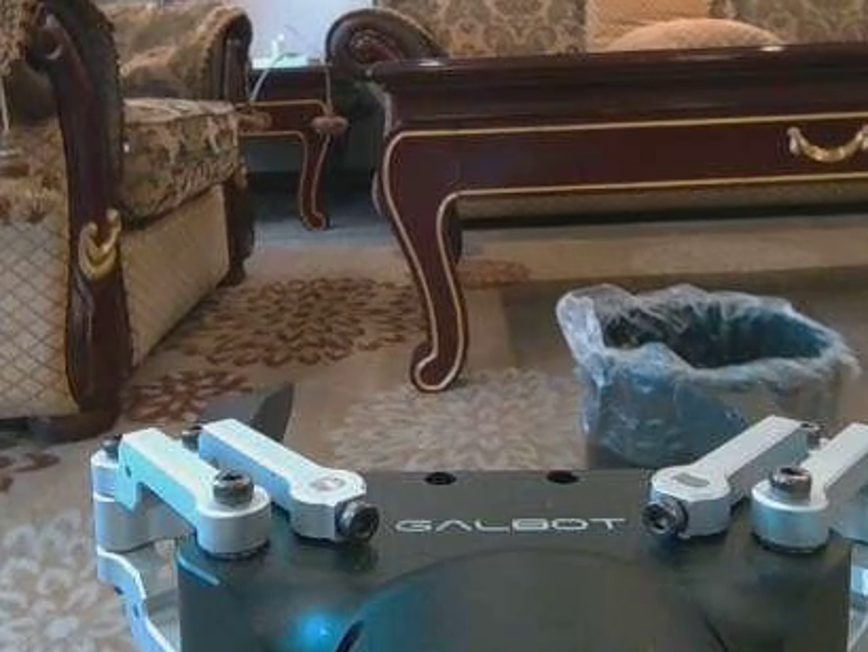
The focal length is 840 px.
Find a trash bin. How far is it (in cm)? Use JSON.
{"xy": [682, 365], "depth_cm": 66.2}
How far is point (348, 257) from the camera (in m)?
2.224
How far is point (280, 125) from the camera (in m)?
2.536
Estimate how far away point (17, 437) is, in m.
1.199
